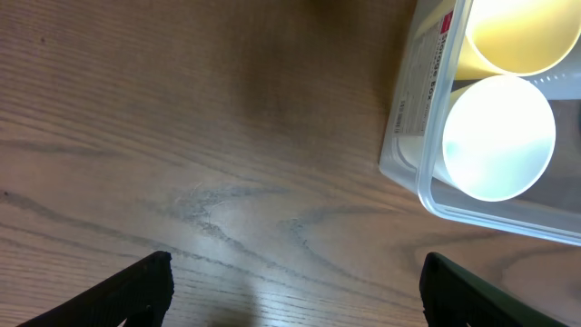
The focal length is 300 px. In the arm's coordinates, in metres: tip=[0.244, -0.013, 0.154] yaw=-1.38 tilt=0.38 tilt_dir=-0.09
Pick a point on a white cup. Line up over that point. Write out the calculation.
White cup: at (497, 146)
Going straight down, the gripper lands at: (271, 187)
Offset right in the image ≈ 0.143 m
Offset up in the image ≈ 0.040 m
Image right, in the arm's axes = (cos(yaw), sin(yaw)) = (cos(-1.38), sin(-1.38)) = (0.190, -0.982)
Image up, in the arm's axes = (-sin(yaw), cos(yaw)) = (0.982, 0.190)
Move = offset right × image right + offset up × image up = 0.143 × (0.190, -0.982) + 0.040 × (0.982, 0.190) = (0.066, -0.133) m
Goal = tip + move = (0.244, -0.013) + (0.066, -0.133) = (0.310, -0.146) m
Length of the move = √(0.066² + (-0.133)²) = 0.148 m
Lined up to begin with (within 0.02 m)? 0.148 ≥ 0.02, so no
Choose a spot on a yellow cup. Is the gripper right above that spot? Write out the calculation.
Yellow cup: at (521, 36)
Going straight down, the gripper lands at: (271, 187)
Offset right in the image ≈ 0.165 m
Offset up in the image ≈ 0.113 m
Image right, in the arm's axes = (cos(yaw), sin(yaw)) = (cos(-1.38), sin(-1.38)) = (0.190, -0.982)
Image up, in the arm's axes = (-sin(yaw), cos(yaw)) = (0.982, 0.190)
Move = offset right × image right + offset up × image up = 0.165 × (0.190, -0.982) + 0.113 × (0.982, 0.190) = (0.142, -0.141) m
Goal = tip + move = (0.244, -0.013) + (0.142, -0.141) = (0.386, -0.154) m
Length of the move = √(0.142² + (-0.141)²) = 0.200 m
Lined up (within 0.02 m)? 0.200 ≥ 0.02, so no
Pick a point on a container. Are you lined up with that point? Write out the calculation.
Container: at (539, 214)
Going straight down, the gripper lands at: (271, 187)
Offset right in the image ≈ 0.267 m
Offset up in the image ≈ -0.029 m
Image right, in the arm's axes = (cos(yaw), sin(yaw)) = (cos(-1.38), sin(-1.38)) = (0.190, -0.982)
Image up, in the arm's axes = (-sin(yaw), cos(yaw)) = (0.982, 0.190)
Move = offset right × image right + offset up × image up = 0.267 × (0.190, -0.982) + (-0.029) × (0.982, 0.190) = (0.022, -0.268) m
Goal = tip + move = (0.244, -0.013) + (0.022, -0.268) = (0.266, -0.281) m
Length of the move = √(0.022² + (-0.268)²) = 0.269 m
Lined up (within 0.02 m)? 0.269 ≥ 0.02, so no
